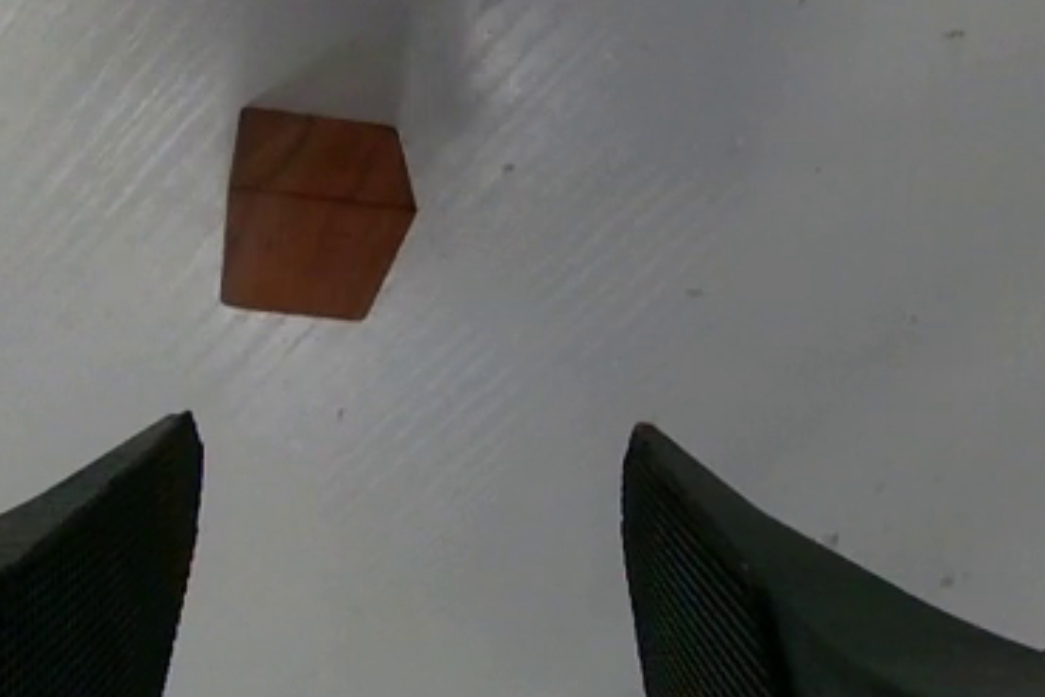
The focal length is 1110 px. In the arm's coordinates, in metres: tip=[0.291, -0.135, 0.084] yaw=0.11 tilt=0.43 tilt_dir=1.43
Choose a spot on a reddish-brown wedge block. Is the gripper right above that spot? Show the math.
Reddish-brown wedge block: pixel (318, 194)
Spot straight below the gripper: (385, 269)
Gap right in the picture ≈ -0.011 m
Gap up in the picture ≈ 0.019 m
Picture right, in the arm's axes = (cos(yaw), sin(yaw)) = (cos(0.11), sin(0.11)) = (0.994, 0.110)
Picture up, in the arm's axes = (-sin(yaw), cos(yaw)) = (-0.110, 0.994)
Move = gap right · picture right + gap up · picture up = -0.011 · (0.994, 0.110) + 0.019 · (-0.110, 0.994) = (-0.013, 0.018) m
New position = tip + move = (0.291, -0.135) + (-0.013, 0.018) = (0.278, -0.117) m
Length of the move = √((-0.013)² + 0.018²) = 0.022 m
Lined up (within 0.02 m)? 0.022 ≥ 0.02, so no
